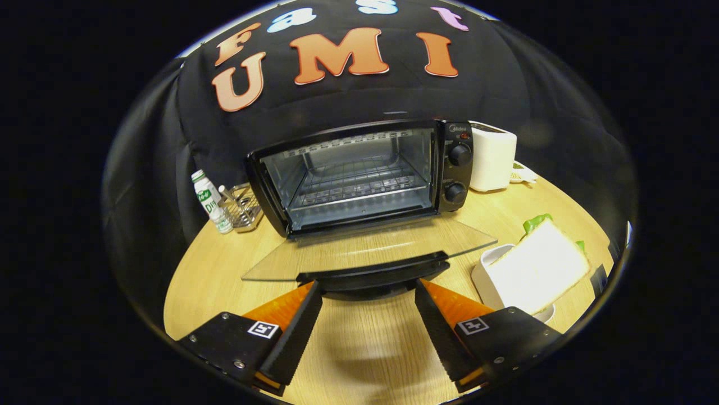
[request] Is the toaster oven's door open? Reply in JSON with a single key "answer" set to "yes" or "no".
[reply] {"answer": "yes"}
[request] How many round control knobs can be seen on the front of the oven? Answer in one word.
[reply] Two
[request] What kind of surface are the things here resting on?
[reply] A light wooden tabletop
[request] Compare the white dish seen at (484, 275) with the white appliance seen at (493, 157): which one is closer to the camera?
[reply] the white dish
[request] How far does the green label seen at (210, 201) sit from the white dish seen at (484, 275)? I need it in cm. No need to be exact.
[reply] 53 cm
